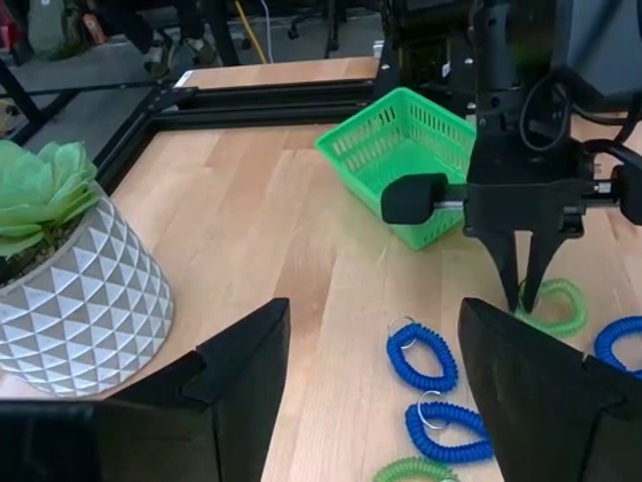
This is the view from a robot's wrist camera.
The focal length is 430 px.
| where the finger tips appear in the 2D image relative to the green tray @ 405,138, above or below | Below |
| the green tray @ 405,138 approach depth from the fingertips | 39.1cm |
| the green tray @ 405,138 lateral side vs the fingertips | Right |
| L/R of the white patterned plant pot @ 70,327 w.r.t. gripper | Left |
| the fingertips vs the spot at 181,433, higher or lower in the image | Higher |
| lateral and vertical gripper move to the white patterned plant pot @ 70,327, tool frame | Left by 18.5cm / down by 9.2cm |
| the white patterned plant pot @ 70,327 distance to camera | 28.2cm |
